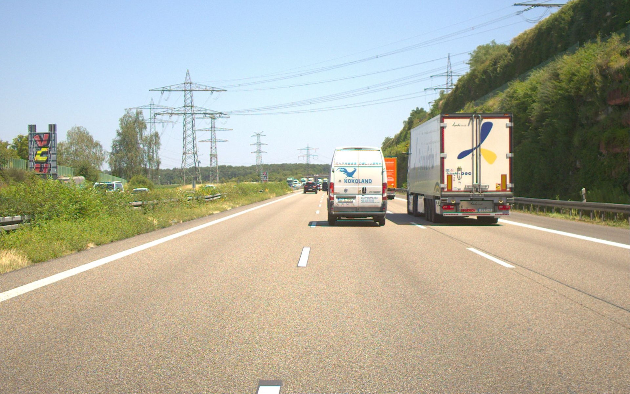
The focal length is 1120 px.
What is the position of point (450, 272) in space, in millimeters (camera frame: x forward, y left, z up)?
(18953, -2314, -1323)

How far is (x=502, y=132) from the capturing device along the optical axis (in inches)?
1530

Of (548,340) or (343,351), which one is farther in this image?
(548,340)

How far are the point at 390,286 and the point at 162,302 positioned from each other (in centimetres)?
372

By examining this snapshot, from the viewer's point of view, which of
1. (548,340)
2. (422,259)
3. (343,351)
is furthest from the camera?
(422,259)

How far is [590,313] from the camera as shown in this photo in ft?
43.1

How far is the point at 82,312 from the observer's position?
1307 centimetres

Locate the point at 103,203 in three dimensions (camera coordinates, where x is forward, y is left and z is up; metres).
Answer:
(31.26, 5.82, -0.29)

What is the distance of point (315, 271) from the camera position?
61.7 feet

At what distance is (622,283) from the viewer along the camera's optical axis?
17060mm

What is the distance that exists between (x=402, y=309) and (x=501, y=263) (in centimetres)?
776

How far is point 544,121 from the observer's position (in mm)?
72368

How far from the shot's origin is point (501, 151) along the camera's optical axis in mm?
38890

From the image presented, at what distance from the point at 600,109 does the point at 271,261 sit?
137 ft

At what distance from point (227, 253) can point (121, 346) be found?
522 inches

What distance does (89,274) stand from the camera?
59.4ft

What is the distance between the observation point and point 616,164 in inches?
2174

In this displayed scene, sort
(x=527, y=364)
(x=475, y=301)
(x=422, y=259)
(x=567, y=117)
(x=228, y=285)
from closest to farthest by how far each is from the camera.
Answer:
(x=527, y=364) → (x=475, y=301) → (x=228, y=285) → (x=422, y=259) → (x=567, y=117)

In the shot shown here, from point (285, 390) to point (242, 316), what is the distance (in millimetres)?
4633

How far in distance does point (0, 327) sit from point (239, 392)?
445 centimetres

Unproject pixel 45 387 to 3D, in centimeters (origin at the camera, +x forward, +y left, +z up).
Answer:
(833, 198, -143)

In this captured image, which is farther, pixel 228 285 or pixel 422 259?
pixel 422 259
